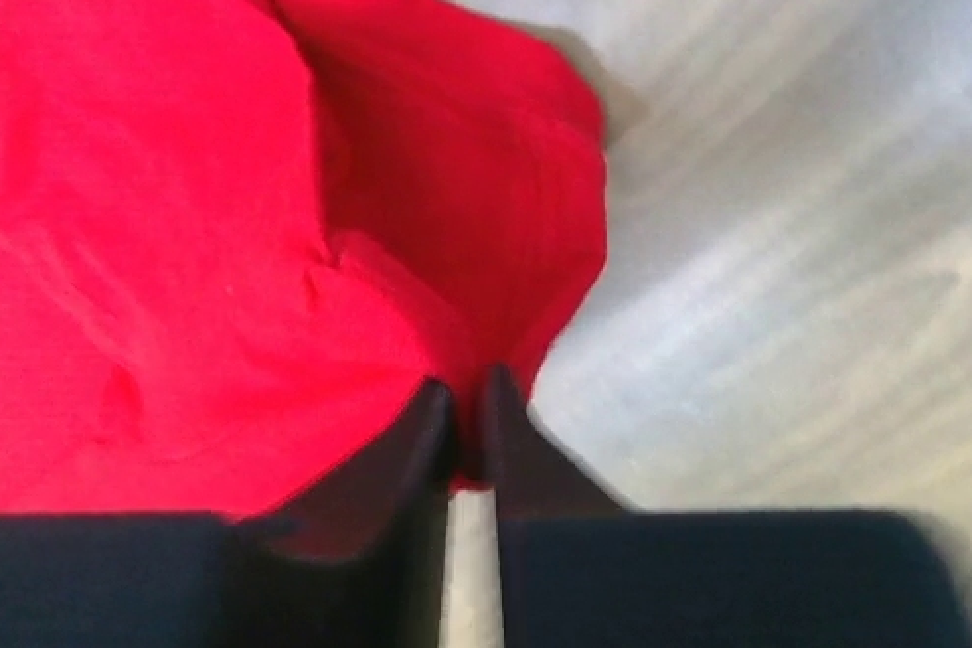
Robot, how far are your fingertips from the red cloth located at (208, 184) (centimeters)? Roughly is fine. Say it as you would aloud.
fifteen centimetres
